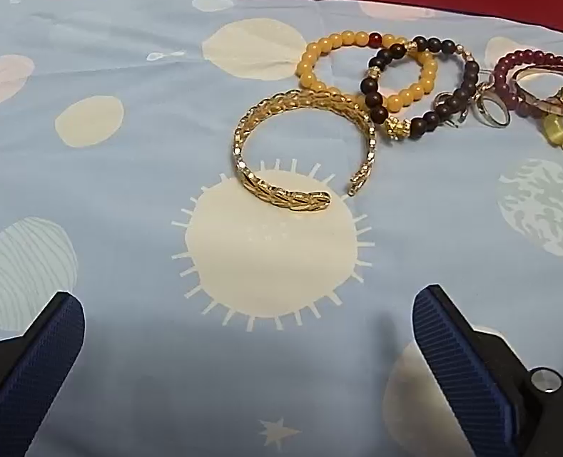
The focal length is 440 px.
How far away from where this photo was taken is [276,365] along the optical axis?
134 mm

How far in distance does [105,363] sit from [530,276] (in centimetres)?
15.4

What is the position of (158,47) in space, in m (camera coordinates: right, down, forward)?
(-0.064, -0.094, 0.210)

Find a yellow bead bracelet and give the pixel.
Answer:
[366, 71]

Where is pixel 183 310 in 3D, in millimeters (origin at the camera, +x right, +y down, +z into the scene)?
(-32, 28, 144)

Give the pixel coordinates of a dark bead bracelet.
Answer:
[422,90]

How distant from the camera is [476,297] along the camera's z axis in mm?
145

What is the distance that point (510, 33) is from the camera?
0.723 feet

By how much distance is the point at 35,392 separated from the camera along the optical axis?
0.273ft

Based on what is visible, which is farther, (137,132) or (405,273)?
(137,132)

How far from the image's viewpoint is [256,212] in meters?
0.163

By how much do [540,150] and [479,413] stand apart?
0.146 meters

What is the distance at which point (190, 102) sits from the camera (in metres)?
0.190

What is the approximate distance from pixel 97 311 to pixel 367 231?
0.328 feet

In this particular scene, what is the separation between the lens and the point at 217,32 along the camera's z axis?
21.6cm

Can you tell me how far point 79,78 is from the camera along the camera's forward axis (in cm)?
20.1

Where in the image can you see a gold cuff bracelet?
(302, 150)

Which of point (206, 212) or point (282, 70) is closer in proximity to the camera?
point (206, 212)

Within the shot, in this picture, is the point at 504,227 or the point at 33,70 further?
the point at 33,70

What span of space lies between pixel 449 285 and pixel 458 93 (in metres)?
0.091
